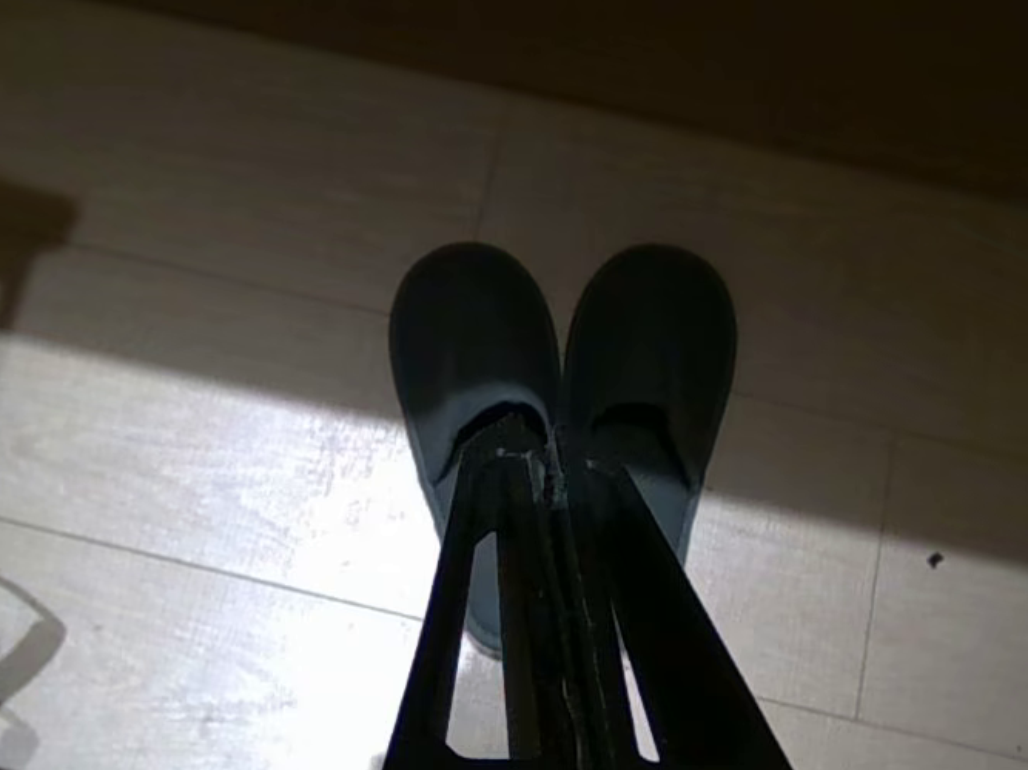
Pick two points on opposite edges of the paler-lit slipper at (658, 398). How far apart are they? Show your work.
True size ≈ 10.5 cm
Opposite edges: (565, 372), (722, 416)
Size in the image = sqrt((722 - 565)^2 + (416 - 372)^2) = 163 px
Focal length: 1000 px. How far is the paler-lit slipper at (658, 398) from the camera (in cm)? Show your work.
Distance from the camera = focal length * true size / size in the image = 1000 * 10.5 / 163 = 64.4 cm
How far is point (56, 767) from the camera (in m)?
0.604
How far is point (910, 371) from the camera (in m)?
0.682
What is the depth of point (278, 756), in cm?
61.1
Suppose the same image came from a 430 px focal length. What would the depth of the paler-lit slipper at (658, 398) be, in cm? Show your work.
Distance from the camera = focal length * true size / size in the image = 430 * 10.5 / 163 = 27.7 cm
